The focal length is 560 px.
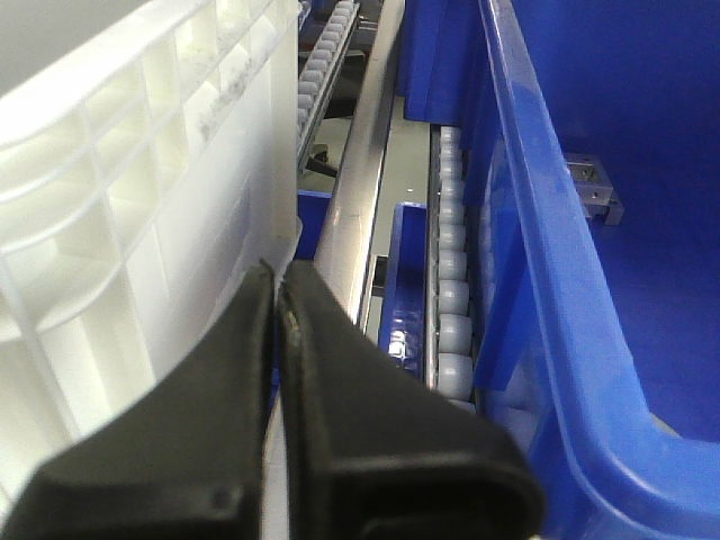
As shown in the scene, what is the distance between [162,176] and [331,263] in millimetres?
203

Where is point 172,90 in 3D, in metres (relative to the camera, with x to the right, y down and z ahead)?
(-0.059, -0.051, 0.178)

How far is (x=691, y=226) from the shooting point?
0.464m

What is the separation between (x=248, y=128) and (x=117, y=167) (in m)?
0.145

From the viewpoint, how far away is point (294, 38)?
327 millimetres

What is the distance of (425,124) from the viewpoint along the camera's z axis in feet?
1.843

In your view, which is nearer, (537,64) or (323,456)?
(323,456)

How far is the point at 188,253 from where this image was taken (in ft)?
0.761

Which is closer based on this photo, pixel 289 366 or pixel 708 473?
pixel 289 366

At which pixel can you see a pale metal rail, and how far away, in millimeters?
(367,191), 482 millimeters

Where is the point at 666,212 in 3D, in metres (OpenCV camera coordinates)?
(0.262, -0.034, 0.480)

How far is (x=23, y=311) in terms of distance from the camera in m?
0.130

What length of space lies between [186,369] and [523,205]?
14.5cm

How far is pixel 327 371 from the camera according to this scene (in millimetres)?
75

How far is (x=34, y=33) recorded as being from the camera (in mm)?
339

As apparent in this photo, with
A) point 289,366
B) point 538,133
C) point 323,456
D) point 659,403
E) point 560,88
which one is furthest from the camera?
point 560,88

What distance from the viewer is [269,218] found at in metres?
0.400

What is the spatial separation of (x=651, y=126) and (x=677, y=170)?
0.045 meters

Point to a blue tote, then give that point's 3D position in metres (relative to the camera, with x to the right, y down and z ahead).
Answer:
(550, 258), at (0.057, 0.002, 0.165)
